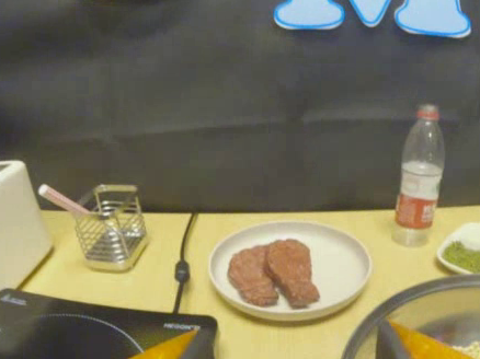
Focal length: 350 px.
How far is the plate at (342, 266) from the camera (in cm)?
46.2
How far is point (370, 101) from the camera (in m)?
0.589
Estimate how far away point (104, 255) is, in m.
0.457
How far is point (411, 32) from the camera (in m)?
0.540
